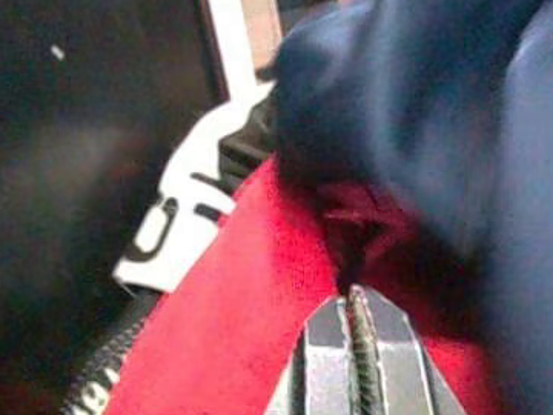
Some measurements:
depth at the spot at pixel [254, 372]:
11 cm.
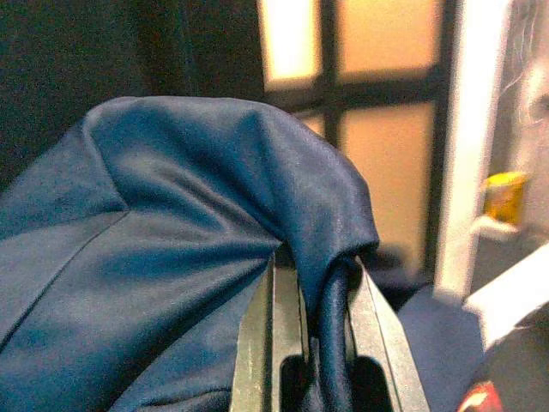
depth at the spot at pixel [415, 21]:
83 cm.
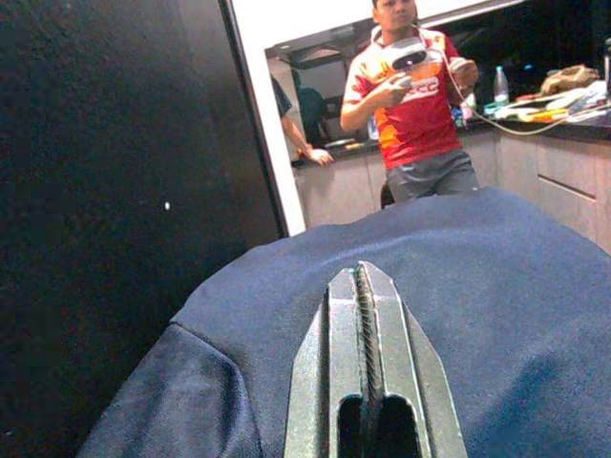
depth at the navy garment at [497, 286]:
12 cm.
